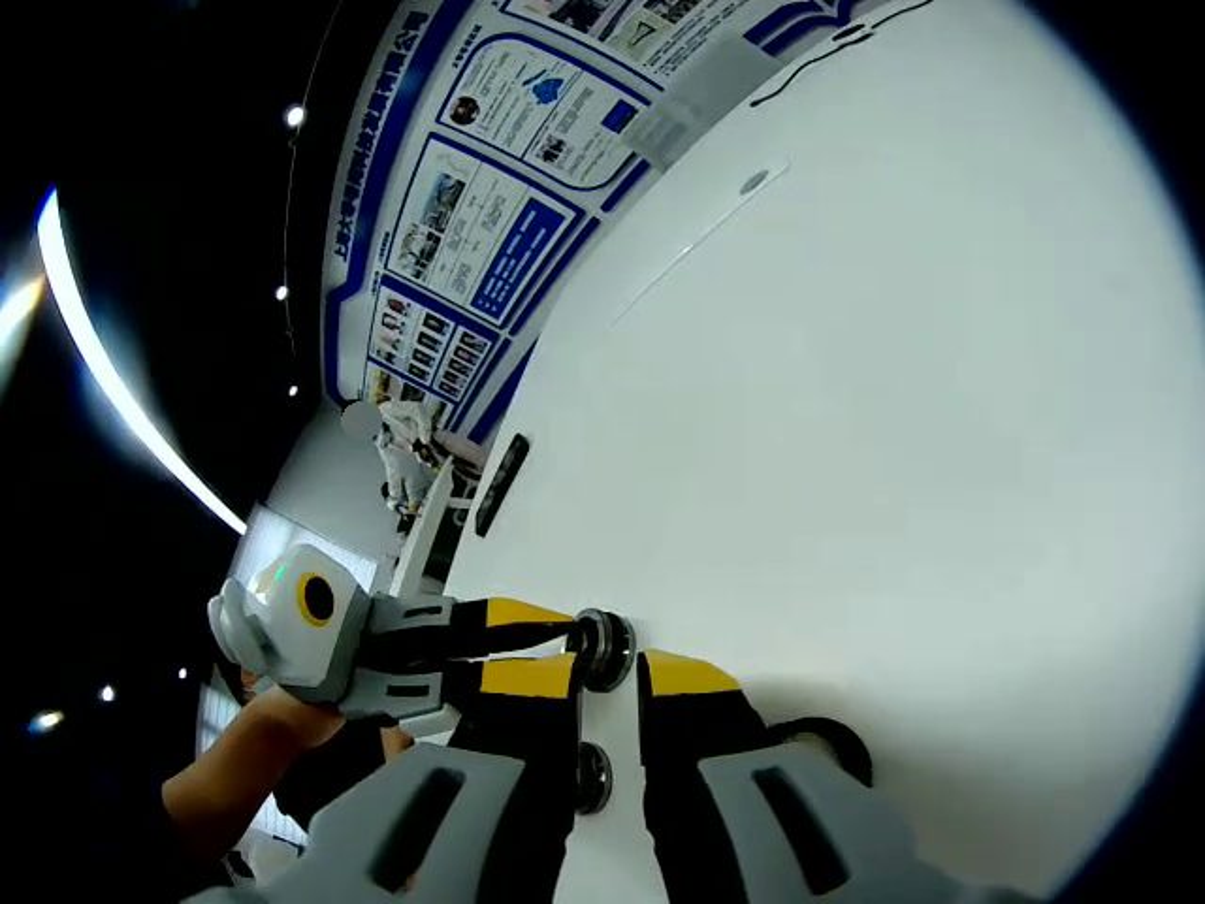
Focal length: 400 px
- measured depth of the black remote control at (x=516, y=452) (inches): 21.5
